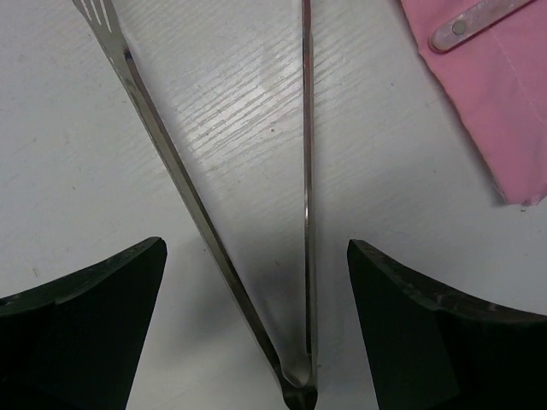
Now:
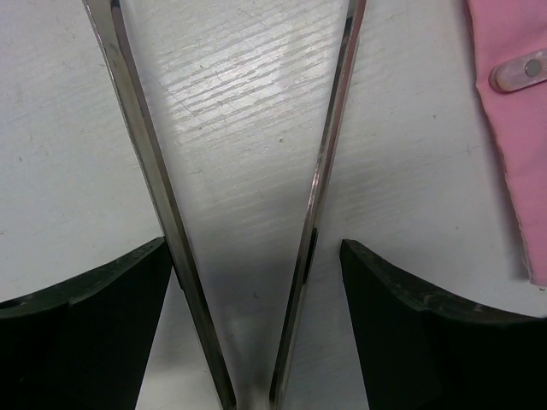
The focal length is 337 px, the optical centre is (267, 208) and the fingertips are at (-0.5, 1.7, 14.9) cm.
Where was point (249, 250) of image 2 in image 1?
[265, 226]
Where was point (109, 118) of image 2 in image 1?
[136, 141]
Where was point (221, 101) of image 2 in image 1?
[220, 109]
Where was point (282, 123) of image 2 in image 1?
[270, 116]
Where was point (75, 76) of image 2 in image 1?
[106, 114]
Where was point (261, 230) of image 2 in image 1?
[270, 206]
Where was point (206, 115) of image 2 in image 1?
[210, 123]
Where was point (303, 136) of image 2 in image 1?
[290, 122]
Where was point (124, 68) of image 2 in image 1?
[142, 99]
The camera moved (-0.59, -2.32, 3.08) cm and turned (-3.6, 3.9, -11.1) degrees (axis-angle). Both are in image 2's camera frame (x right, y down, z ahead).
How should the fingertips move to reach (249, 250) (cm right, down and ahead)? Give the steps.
Same point in image 1: (265, 226)
Lens distortion: small
Without the rotation = (265, 226) rotated by (3.6, -3.9, 11.1) degrees = (241, 202)
Shift in y = 202 - 250 = -48 px
Pixels from centre = 202 - 208 = -6 px
Depth = (focal length * move down - pixels from centre * move ahead) / shift = (337 * (-2.32) - (-6) * 3.08) / (-48) = (-781.84 - (-18.48)) / (-48) = -763.36 / (-48) = 15.9 cm
Right of the camera = (x - centre x) * depth / focal length = (249 - 267) * 15.9 / 337 = -0.8 cm
Down from the camera = (y - centre y) * depth / focal length = (250 - 208) * 15.9 / 337 = 2.0 cm
Offset = (right, down, depth) - fingertips = (-0.8, 2.0, 15.9) - (-0.5, 1.7, 14.9) = (-0.3, 0.3, 1.0) cm
Between the fingers? yes
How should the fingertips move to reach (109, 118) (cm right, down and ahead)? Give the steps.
Same point in image 1: (136, 141)
Lens distortion: small
Without the rotation = (136, 141) rotated by (3.6, -3.9, 11.1) degrees = (125, 89)
Shift in y = 89 - 118 = -29 px
Pixels from centre = 89 - 208 = -119 px
Depth = (focal length * move down - pixels from centre * move ahead) / shift = (337 * (-2.32) - (-119) * 3.08) / (-29) = (-781.84 - (-366.52)) / (-29) = -415.32 / (-29) = 14.3 cm
Right of the camera = (x - centre x) * depth / focal length = (109 - 267) * 14.3 / 337 = -6.7 cm
Down from the camera = (y - centre y) * depth / focal length = (118 - 208) * 14.3 / 337 = -3.8 cm
Offset = (right, down, depth) - fingertips = (-6.7, -3.8, 14.3) - (-0.5, 1.7, 14.9) = (-6.2, -5.5, -0.6) cm
Between the fingers? no
